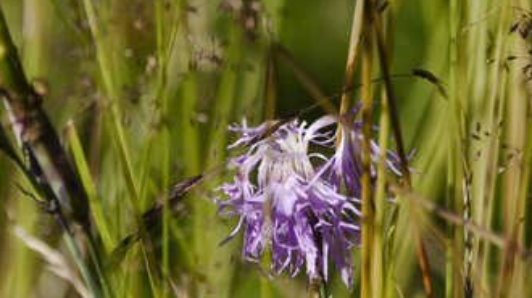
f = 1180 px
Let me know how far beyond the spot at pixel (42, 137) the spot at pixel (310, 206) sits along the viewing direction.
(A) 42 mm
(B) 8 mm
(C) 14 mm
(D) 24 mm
(A)
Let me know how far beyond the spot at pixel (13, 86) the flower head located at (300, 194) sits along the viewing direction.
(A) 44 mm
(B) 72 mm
(A)
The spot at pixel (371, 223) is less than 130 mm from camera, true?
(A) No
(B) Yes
(A)
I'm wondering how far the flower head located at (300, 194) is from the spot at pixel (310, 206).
5 mm
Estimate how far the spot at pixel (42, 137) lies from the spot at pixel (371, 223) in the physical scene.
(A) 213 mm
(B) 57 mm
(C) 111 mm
(B)
